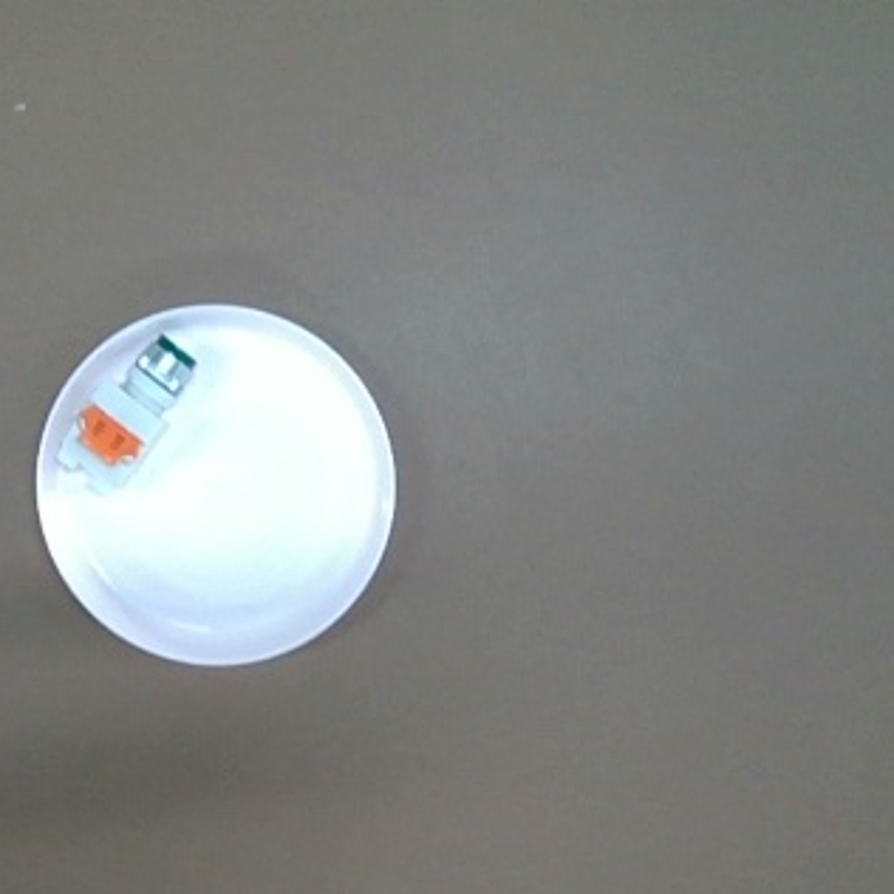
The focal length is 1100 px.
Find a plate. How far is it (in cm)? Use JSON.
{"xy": [264, 550], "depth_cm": 57.7}
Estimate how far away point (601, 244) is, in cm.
56.5
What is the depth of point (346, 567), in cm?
57.4
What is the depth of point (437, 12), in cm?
54.7
